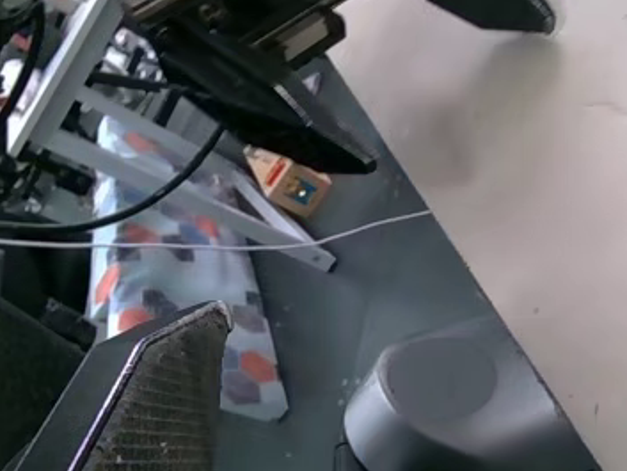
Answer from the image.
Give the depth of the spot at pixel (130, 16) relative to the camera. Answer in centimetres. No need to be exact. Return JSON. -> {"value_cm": 20}
